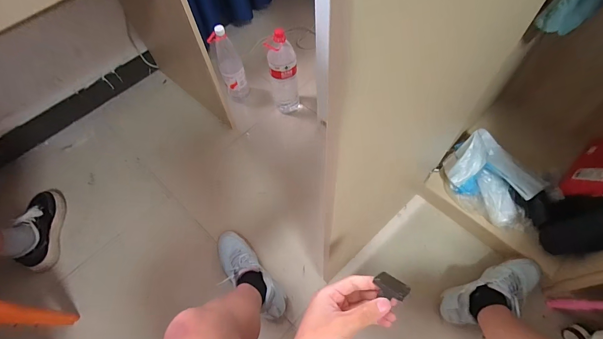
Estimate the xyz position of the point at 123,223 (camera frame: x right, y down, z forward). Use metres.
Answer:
(-0.631, 0.192, 1.079)

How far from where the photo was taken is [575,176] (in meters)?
0.848

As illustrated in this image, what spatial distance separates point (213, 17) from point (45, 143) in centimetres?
84.2

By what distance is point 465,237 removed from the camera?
3.001 feet

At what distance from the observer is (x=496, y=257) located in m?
0.875

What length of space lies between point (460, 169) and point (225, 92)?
0.892 m

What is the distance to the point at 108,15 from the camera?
120.5cm

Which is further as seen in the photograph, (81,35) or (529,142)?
(81,35)

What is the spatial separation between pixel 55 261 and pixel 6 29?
2.407 ft

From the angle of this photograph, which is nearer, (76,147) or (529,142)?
(529,142)

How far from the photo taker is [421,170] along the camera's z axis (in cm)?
92.3

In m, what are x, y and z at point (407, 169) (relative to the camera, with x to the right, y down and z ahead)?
(0.320, 0.002, 0.914)

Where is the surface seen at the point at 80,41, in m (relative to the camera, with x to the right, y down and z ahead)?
(-0.837, -0.484, 1.151)

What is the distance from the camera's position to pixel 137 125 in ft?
3.980

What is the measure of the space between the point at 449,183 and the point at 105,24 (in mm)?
1391

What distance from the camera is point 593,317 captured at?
725 mm

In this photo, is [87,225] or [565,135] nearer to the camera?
[565,135]

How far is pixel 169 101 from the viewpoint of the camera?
1304mm

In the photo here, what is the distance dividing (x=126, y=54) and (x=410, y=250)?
52.81 inches

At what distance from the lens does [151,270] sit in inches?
39.91

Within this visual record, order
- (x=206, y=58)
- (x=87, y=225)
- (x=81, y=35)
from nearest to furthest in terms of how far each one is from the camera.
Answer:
(x=206, y=58), (x=87, y=225), (x=81, y=35)

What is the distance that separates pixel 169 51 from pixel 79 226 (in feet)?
2.340

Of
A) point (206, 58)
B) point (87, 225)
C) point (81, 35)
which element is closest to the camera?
point (206, 58)
